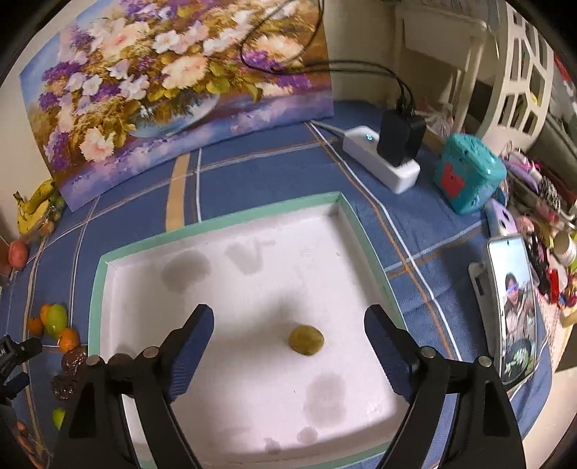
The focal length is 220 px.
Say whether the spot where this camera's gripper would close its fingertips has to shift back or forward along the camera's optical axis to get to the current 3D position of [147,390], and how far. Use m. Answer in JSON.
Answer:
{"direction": "back", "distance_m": 0.080}

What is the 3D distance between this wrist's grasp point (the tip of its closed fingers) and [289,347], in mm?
57

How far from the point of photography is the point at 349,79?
373mm

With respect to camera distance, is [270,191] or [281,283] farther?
[270,191]

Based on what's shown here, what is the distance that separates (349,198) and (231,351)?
0.657 feet

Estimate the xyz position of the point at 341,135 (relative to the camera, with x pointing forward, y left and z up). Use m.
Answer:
(0.323, -0.089, 0.185)

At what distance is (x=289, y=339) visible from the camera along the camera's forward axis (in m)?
0.158

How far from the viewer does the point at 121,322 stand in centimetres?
18.1

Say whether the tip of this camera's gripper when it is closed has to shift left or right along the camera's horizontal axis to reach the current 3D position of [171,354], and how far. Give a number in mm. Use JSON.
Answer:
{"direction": "left", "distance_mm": 45}

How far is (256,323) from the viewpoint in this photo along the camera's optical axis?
17.8 centimetres

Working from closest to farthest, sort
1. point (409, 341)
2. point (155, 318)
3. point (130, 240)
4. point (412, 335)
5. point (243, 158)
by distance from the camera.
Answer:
point (409, 341) → point (412, 335) → point (155, 318) → point (130, 240) → point (243, 158)

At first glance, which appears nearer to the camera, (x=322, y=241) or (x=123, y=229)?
(x=322, y=241)

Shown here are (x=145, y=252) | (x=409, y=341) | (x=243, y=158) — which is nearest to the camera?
(x=409, y=341)

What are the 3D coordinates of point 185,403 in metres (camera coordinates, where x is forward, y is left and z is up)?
(0.141, 0.088, -0.135)

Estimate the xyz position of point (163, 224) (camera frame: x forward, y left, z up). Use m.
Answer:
(0.239, 0.150, 0.028)

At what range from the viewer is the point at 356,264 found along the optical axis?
199 millimetres

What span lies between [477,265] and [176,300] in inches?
12.85

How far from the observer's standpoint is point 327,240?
0.709 ft

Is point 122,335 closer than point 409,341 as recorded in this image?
No

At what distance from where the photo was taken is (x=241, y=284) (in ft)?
0.652

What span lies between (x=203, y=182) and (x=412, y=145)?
0.879 ft

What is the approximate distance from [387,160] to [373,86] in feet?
1.046

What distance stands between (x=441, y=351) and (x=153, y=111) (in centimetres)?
48.8

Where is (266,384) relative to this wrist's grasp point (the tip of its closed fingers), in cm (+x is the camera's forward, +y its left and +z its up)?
(2.2, 1.8, -7.1)

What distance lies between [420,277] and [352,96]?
0.438 m

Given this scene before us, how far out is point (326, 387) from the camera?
0.146m

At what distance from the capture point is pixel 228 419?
13.5 cm
